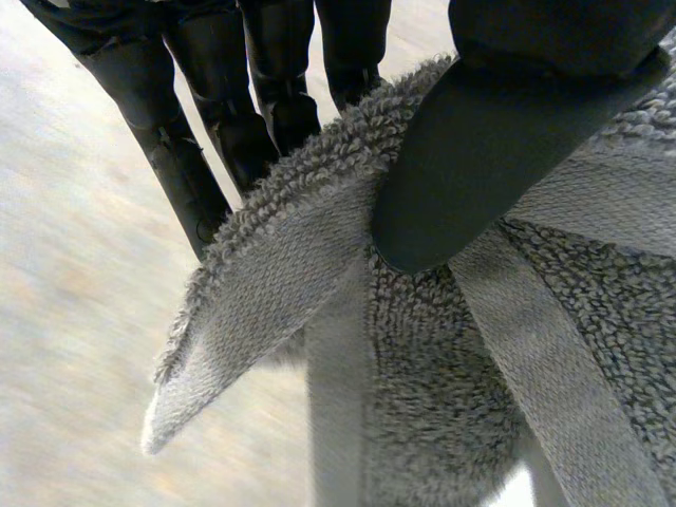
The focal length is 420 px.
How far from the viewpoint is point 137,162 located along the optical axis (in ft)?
1.754

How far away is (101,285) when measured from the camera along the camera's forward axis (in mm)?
506

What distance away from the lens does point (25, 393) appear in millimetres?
470

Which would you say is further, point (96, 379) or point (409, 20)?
point (409, 20)

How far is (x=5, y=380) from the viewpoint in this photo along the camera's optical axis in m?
0.467

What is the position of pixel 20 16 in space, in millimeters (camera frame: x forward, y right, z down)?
(520, -401, -303)

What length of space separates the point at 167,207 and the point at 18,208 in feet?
0.552

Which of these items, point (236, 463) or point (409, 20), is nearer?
point (236, 463)

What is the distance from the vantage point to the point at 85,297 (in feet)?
1.638

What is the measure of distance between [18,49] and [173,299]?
0.368m

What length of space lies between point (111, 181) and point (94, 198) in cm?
2.9

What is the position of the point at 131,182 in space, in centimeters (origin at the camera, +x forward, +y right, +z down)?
(53.0, -26.7, -9.6)

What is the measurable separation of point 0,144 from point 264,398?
0.449 meters

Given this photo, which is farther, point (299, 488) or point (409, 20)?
point (409, 20)

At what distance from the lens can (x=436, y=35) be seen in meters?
0.686

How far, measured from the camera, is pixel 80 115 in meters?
0.525

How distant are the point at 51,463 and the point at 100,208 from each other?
30.1 centimetres

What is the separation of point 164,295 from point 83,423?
0.170m

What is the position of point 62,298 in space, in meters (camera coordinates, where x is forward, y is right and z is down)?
(0.493, -0.331, 0.050)

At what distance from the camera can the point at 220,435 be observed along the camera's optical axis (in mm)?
514

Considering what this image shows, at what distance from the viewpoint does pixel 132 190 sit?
52.9 centimetres
